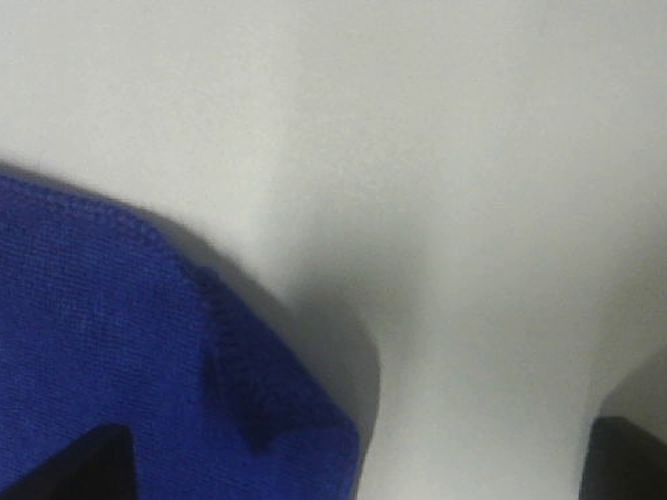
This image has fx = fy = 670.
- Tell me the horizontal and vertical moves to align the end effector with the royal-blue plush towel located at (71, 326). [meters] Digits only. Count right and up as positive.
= -0.062, +0.013
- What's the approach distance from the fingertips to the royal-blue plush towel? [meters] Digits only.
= 0.037
